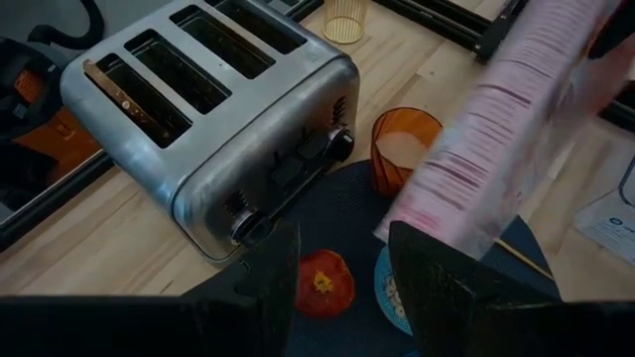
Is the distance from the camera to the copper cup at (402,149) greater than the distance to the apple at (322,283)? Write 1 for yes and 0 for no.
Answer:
1
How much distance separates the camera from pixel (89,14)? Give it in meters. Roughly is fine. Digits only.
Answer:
1.72
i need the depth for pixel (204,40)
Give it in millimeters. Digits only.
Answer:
360
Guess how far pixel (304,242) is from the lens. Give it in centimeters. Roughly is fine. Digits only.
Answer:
43
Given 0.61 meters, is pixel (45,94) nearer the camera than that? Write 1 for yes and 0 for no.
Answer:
0
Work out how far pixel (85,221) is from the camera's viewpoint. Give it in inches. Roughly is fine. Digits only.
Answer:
17
